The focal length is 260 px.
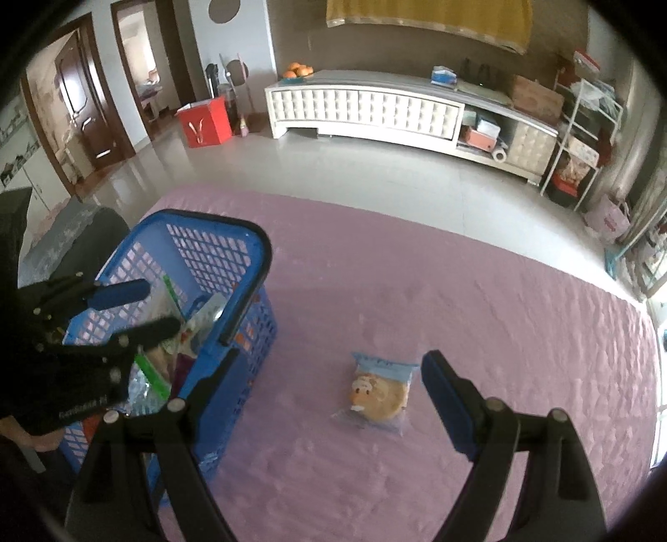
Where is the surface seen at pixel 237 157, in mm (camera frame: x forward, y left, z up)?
(1333, 582, 755)

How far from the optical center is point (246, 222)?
180 millimetres

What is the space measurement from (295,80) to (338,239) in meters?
1.33

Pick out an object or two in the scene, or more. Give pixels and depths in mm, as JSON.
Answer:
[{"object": "round bun packet", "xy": [379, 394], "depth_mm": 201}, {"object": "pink cloth", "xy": [500, 300], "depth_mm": 262}]

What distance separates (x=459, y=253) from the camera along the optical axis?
0.30 meters

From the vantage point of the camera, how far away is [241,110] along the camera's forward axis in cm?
149.5

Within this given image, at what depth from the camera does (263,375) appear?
0.767 ft

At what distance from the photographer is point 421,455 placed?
0.598ft

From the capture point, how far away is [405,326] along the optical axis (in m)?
0.26

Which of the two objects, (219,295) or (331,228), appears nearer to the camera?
(219,295)

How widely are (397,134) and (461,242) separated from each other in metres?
1.15

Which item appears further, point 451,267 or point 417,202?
point 417,202

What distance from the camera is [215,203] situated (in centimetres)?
39.4

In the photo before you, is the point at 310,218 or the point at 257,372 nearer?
the point at 257,372

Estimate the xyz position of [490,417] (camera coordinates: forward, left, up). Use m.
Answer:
(0.062, -0.050, -0.043)

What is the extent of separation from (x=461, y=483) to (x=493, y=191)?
1283 millimetres

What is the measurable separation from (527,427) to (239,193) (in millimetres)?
461

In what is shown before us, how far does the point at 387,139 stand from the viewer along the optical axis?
4.015 ft
